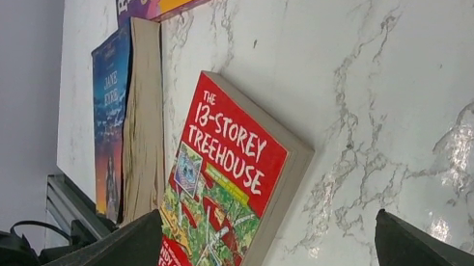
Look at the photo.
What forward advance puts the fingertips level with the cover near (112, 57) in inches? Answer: Approx. 11.3 in.
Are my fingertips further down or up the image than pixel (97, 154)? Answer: Down.
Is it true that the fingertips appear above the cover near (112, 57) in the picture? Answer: No.
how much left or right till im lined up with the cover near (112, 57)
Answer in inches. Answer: 6.9 in to the left.
